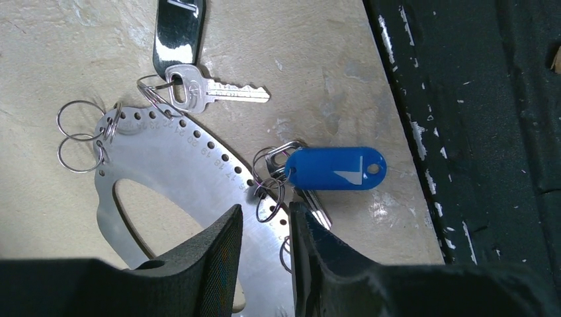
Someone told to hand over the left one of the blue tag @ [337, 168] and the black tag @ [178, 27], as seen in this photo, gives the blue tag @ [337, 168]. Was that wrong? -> Yes.
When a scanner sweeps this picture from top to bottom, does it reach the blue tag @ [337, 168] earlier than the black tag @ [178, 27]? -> No.
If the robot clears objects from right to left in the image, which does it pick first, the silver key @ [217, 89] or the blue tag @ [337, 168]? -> The blue tag.
